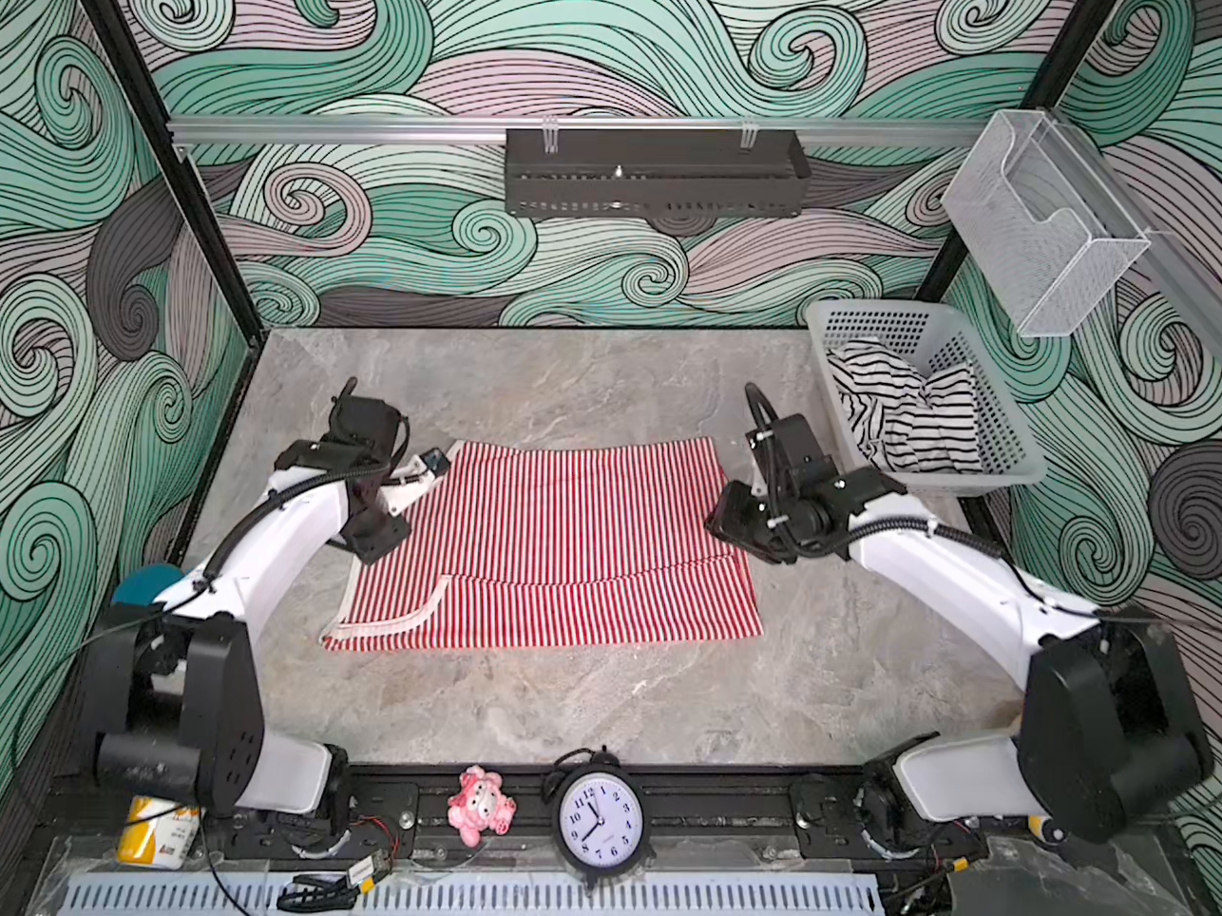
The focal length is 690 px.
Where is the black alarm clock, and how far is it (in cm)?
(601, 816), 73.0 cm
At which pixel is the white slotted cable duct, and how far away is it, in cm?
(601, 892), 71.2 cm
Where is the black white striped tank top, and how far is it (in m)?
(905, 418), 1.060 m
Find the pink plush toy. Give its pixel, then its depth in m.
(480, 806), 0.726 m
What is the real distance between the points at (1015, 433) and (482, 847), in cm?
88.4
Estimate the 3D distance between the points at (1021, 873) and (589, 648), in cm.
50.0
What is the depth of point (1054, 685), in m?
0.42
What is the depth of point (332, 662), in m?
0.87
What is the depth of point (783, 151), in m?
0.97
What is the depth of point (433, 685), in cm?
84.7
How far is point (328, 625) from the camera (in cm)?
88.7
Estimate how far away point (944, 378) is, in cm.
108.0
